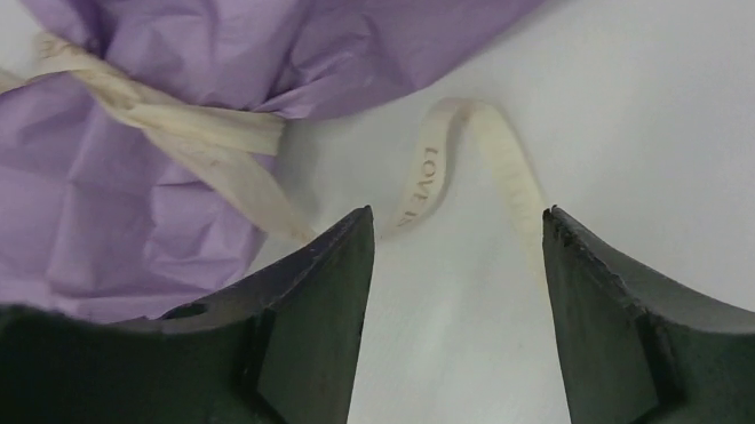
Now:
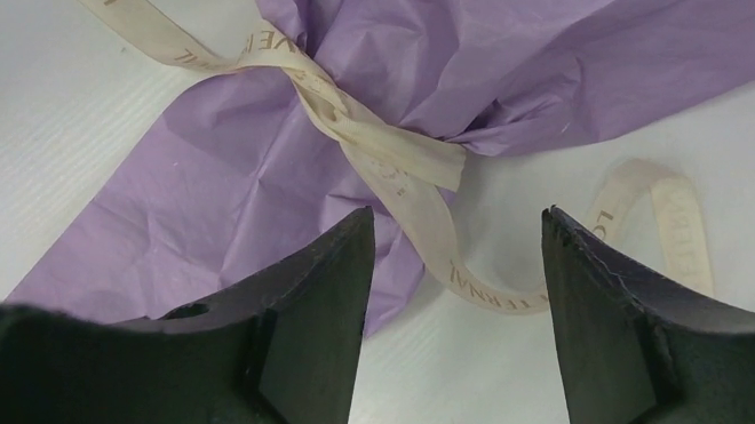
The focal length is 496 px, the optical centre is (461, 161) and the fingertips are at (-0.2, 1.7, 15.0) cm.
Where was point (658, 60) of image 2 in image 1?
[434, 3]
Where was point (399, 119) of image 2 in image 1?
[198, 98]
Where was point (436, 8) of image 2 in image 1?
out of view
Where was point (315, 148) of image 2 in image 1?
[126, 142]
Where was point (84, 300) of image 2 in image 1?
out of view
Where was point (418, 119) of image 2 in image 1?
[212, 93]
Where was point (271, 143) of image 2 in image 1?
[79, 145]
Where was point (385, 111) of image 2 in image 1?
[189, 95]
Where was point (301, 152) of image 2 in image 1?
[112, 148]
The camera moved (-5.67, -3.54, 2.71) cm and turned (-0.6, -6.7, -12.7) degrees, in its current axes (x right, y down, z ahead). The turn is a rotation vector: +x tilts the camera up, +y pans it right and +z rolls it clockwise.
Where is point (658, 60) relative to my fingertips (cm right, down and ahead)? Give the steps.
Match in image 1: (434, 3)
Lens distortion: small
Corrected for the turn = (434, 3) rotated by (0.6, 6.7, 12.7) degrees = (528, 1)
Shift in x = 528 - 658 = -130 px
Pixels from centre = 528 - 461 = 67 px
Depth = (focal length * move right - pixels from centre * move ahead) / shift = (496 * (-5.67) - 67 * 2.71) / (-130) = (-2812.32 - 181.57) / (-130) = -2993.89 / (-130) = 23.0 cm
Right of the camera = (x - centre x) * depth / focal length = (658 - 461) * 23.0 / 496 = 9.1 cm
Down from the camera = (y - centre y) * depth / focal length = (60 - 161) * 23.0 / 496 = -4.7 cm
From the fingertips = (right, down, depth) - fingertips = (9.1, -4.7, 23.0) - (-0.2, 1.7, 15.0) = (9.3, -6.4, 8.0) cm
Would the fingertips close on that exact spot? no
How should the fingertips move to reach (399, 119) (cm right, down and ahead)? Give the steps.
Match in image 1: (198, 98)
Lens distortion: small
Corrected for the turn = (198, 98) rotated by (0.6, 6.7, 12.7) degrees = (287, 49)
Shift in x = 287 - 399 = -112 px
Pixels from centre = 287 - 461 = -174 px
Depth = (focal length * move right - pixels from centre * move ahead) / shift = (496 * (-5.67) - (-174) * 2.71) / (-112) = (-2812.32 - (-471.54)) / (-112) = -2340.78 / (-112) = 20.9 cm
Right of the camera = (x - centre x) * depth / focal length = (399 - 461) * 20.9 / 496 = -2.6 cm
Down from the camera = (y - centre y) * depth / focal length = (119 - 161) * 20.9 / 496 = -1.8 cm
From the fingertips = (right, down, depth) - fingertips = (-2.6, -1.8, 20.9) - (-0.2, 1.7, 15.0) = (-2.4, -3.5, 5.9) cm
Would the fingertips close on that exact spot? no
